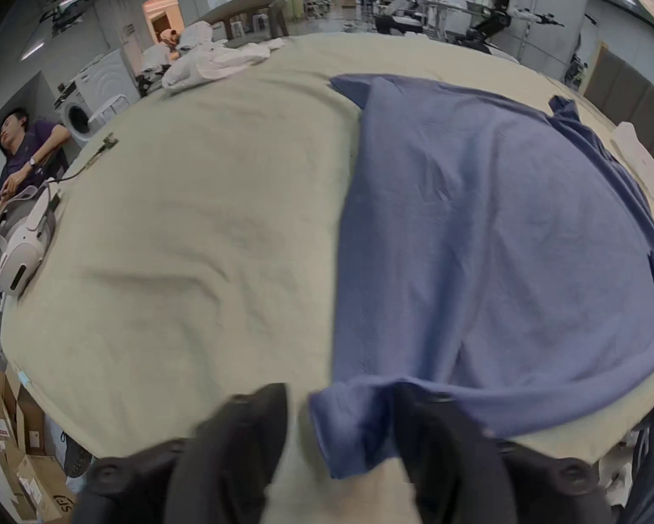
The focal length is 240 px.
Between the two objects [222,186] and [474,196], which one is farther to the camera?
[222,186]

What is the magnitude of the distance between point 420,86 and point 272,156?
0.910 ft

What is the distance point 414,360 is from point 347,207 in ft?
0.395

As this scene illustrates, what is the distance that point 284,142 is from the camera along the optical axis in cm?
23.3

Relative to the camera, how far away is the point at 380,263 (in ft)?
0.518

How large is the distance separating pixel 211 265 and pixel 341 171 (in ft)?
0.432

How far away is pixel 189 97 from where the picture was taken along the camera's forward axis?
0.381m

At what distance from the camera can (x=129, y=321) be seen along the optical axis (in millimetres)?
150

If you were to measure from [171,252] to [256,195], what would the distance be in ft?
0.288

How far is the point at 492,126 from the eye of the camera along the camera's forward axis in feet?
0.801

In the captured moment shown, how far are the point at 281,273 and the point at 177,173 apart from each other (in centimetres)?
19.5

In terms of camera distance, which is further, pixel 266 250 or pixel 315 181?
pixel 315 181

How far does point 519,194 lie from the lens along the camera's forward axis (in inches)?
7.25

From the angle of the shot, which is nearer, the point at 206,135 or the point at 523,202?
the point at 523,202

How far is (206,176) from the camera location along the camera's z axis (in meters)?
0.220

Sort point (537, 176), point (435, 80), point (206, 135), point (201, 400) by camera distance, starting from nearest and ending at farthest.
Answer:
point (201, 400), point (537, 176), point (206, 135), point (435, 80)

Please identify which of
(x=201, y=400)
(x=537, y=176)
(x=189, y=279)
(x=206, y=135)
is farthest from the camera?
(x=206, y=135)

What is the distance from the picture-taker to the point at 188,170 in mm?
231

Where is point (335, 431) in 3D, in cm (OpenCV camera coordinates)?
(0.3, 9.1, 10.8)

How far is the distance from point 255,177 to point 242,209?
39 mm

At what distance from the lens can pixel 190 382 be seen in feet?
0.420

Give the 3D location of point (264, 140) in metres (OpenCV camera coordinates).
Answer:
(-0.070, -0.134, 0.240)

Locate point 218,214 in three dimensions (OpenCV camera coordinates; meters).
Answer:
(-0.092, -0.041, 0.190)
